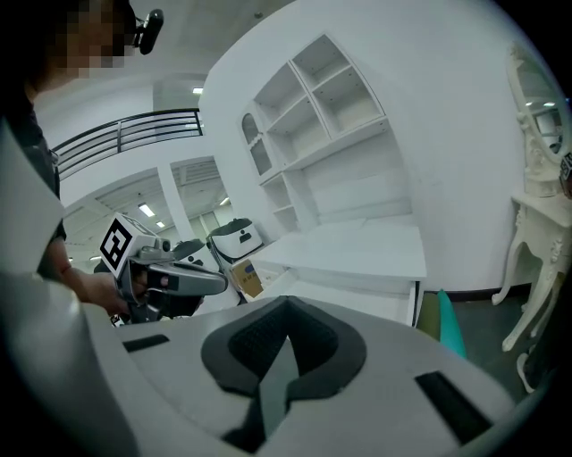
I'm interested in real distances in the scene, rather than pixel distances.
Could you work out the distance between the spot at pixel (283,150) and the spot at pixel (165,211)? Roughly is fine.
The real-world distance between the spot at pixel (283,150) and the spot at pixel (165,211) is approximately 15 feet.
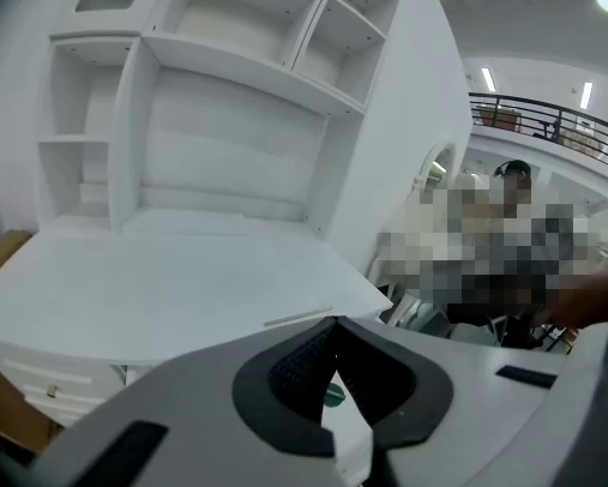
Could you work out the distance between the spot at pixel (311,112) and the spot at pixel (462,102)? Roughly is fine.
The real-world distance between the spot at pixel (311,112) and the spot at pixel (462,102) is approximately 5 feet.
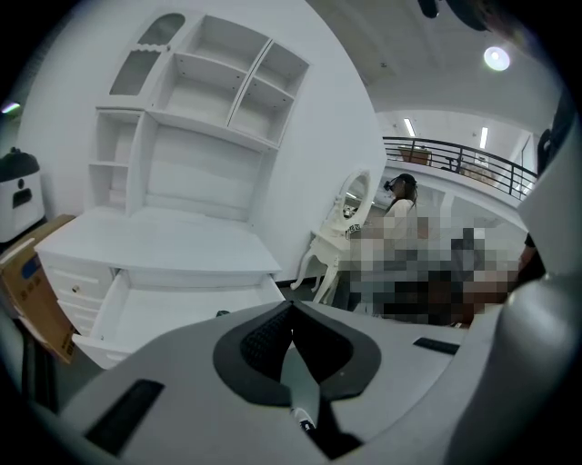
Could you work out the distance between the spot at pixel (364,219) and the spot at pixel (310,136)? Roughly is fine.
The real-world distance between the spot at pixel (364,219) and the spot at pixel (310,136) is approximately 5 feet.
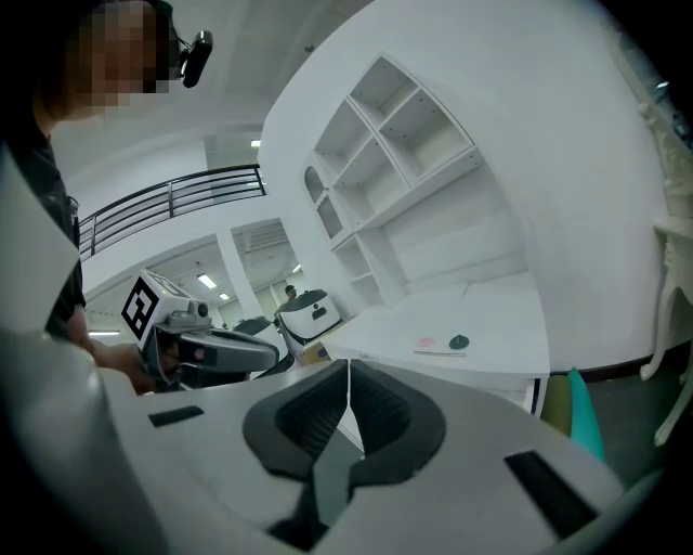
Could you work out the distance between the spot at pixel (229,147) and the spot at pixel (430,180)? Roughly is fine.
The real-world distance between the spot at pixel (229,147) and the spot at pixel (430,180) is approximately 13 feet.
